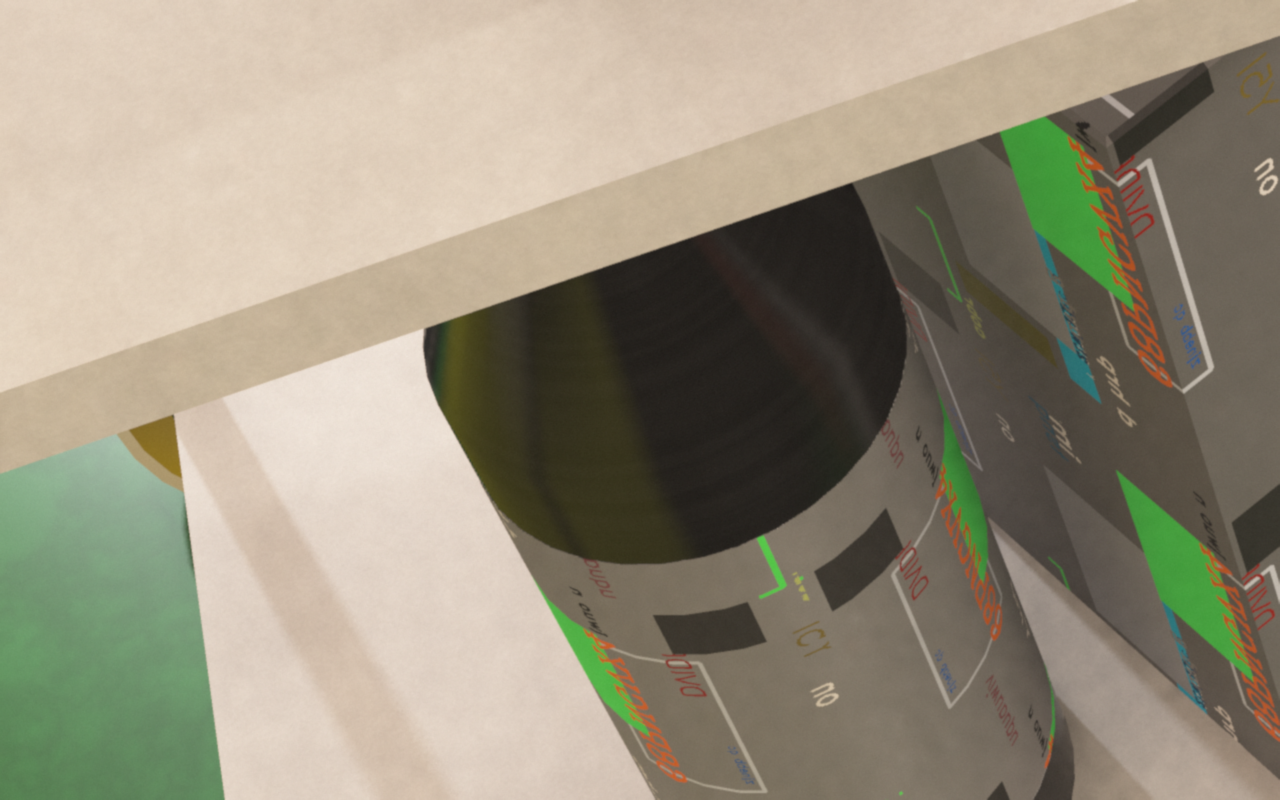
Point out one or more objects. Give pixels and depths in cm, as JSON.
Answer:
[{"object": "bottle", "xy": [758, 519], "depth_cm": 52.0}]

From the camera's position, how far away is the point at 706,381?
505 millimetres

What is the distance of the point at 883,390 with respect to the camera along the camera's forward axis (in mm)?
526

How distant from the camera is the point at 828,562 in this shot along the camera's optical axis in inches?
20.95

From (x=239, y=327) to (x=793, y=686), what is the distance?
12.9cm

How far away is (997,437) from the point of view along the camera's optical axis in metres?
0.612

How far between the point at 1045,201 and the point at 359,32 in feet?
0.328

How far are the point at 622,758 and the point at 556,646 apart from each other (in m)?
0.027

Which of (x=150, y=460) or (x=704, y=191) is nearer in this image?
(x=704, y=191)

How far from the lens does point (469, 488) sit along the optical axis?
0.687 m

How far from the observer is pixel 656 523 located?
518 millimetres

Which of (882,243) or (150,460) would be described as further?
(150,460)

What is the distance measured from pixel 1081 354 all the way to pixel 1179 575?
1.87 inches

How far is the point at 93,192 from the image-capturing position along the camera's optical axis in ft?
1.520

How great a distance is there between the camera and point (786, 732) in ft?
1.824

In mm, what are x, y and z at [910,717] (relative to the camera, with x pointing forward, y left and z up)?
(563, -38, -45)

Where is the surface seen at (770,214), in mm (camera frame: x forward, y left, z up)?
(508, -17, 24)
